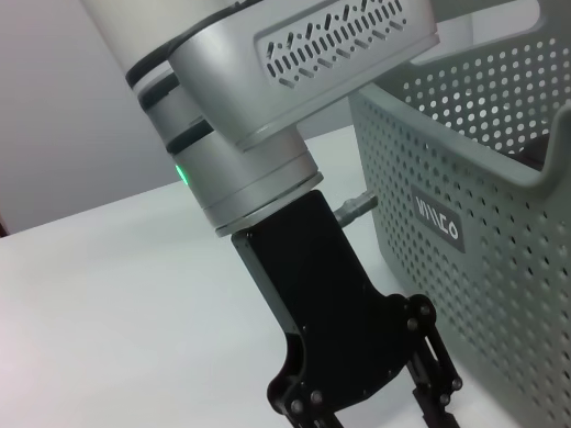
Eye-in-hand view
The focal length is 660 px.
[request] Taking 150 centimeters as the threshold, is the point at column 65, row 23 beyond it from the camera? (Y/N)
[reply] N
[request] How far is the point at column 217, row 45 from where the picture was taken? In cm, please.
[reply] Somewhere near 22.5 centimeters.
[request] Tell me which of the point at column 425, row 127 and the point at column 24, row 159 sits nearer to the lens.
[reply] It looks like the point at column 425, row 127 is nearer.
